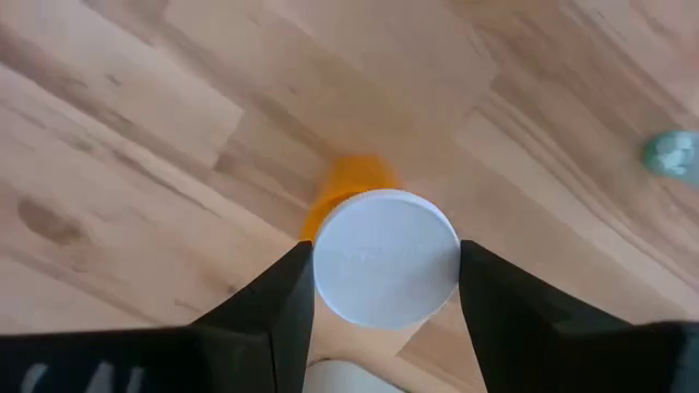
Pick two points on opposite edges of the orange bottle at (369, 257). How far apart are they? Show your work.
Physical size: about 4.2 cm
Opposite edges: (328, 307), (419, 197)
Size in pixels = sqrt((419 - 328)^2 + (307 - 197)^2) = 143 px
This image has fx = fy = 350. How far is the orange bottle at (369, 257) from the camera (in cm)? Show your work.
Depth = focal length * physical size / size in pixels = 350 * 4.2 / 143 = 10.3 cm
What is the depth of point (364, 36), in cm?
15.6
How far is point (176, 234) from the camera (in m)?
0.186
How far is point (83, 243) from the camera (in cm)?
18.8
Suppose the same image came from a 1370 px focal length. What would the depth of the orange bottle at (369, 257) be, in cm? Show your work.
Depth = focal length * physical size / size in pixels = 1370 * 4.2 / 143 = 40.2 cm
